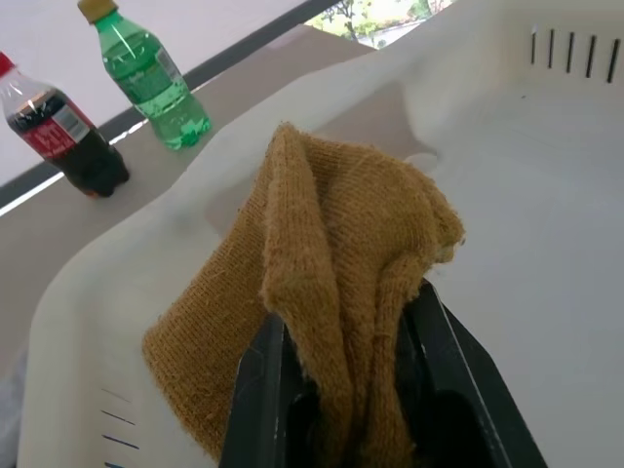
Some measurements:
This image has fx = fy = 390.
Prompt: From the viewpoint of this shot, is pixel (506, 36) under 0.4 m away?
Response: yes

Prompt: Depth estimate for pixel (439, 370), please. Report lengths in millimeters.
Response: 58

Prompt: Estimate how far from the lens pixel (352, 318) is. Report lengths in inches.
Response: 2.6

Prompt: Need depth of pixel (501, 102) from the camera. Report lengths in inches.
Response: 8.4

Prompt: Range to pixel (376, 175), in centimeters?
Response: 8.2

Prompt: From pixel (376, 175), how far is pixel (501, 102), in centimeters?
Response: 17.4

